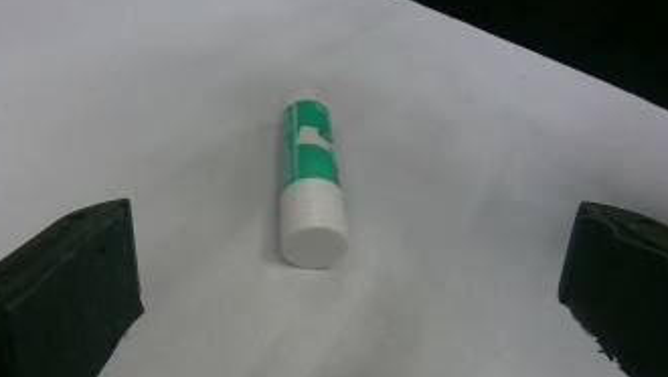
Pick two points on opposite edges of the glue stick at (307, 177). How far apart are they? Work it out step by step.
Physical size ≈ 2.1 cm
Opposite edges: (284, 177), (337, 177)
Size in pixels = 337 - 284 = 53 px
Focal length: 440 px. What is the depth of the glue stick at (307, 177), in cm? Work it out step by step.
Depth = focal length × physical size / size in pixels = 440 × 2.1 / 53 = 17.4 cm
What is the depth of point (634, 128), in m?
0.32
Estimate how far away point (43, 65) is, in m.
0.23
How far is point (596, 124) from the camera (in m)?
0.32
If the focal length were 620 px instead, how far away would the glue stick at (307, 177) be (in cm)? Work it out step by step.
Depth = focal length × physical size / size in pixels = 620 × 2.1 / 53 = 24.6 cm
